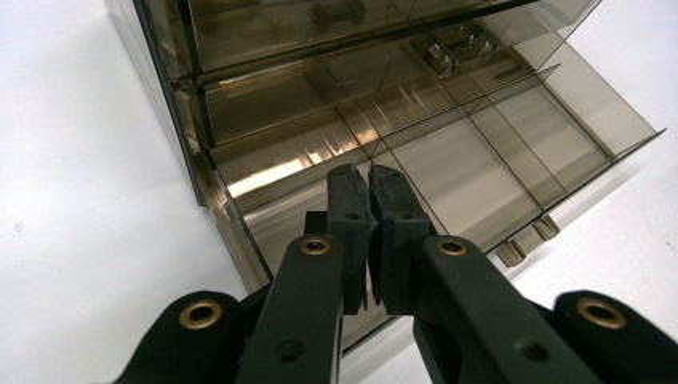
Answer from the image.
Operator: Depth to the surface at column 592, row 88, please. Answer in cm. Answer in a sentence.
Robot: From the viewpoint of this photo, the surface at column 592, row 88 is 20.8 centimeters away.
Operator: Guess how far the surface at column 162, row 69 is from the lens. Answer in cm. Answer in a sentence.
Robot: The surface at column 162, row 69 appears at a camera distance of 8.1 centimeters.
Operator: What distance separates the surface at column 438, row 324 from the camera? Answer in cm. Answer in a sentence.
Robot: Along the camera's viewing axis, the surface at column 438, row 324 is 7.2 centimeters out.
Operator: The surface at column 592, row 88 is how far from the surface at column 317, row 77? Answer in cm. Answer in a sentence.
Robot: The vector from the surface at column 317, row 77 to the surface at column 592, row 88 has a length of 18.7 centimeters.
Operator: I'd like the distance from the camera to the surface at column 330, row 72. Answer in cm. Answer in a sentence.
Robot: Along the camera's viewing axis, the surface at column 330, row 72 is 11.7 centimeters out.
